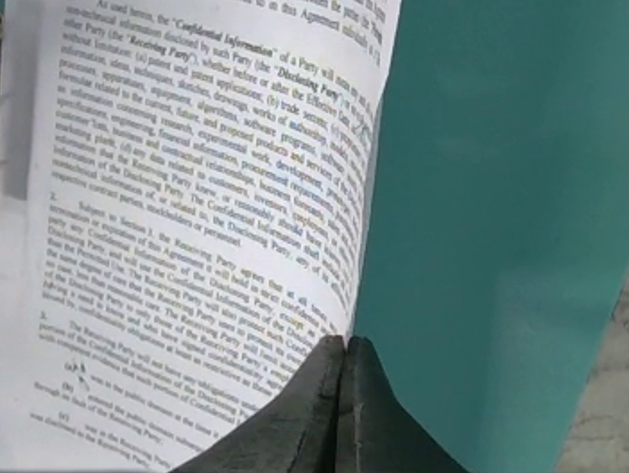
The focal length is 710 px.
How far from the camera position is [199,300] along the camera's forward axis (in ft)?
0.799

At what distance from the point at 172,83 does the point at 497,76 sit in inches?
4.07

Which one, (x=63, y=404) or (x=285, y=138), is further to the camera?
(x=63, y=404)

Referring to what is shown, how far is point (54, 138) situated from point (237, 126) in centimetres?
7.6

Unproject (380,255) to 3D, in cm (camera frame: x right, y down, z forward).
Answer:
(2.0, 0.6, 21.3)

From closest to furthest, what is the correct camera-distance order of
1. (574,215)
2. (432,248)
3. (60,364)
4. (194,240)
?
(574,215) → (432,248) → (194,240) → (60,364)

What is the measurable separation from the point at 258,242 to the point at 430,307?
5.9 centimetres

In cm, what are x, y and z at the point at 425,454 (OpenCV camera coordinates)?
(1.4, 2.6, 8.4)

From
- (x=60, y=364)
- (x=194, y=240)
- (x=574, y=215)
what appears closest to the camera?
(x=574, y=215)

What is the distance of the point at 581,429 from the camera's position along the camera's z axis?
195 mm

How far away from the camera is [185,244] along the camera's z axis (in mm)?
241

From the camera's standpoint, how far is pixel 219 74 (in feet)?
0.730

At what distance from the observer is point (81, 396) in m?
0.280

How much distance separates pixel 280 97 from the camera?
8.47 inches

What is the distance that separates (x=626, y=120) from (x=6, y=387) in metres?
0.259

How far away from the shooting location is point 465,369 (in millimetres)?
208

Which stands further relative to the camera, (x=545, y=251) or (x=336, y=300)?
(x=336, y=300)

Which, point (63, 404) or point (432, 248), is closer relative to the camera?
point (432, 248)

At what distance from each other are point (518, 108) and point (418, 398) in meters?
0.093

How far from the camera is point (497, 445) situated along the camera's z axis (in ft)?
0.684

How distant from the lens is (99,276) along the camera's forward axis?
0.262 meters

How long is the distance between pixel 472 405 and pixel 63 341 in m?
0.160

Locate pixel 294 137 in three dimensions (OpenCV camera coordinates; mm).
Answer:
(-6, -30, 216)
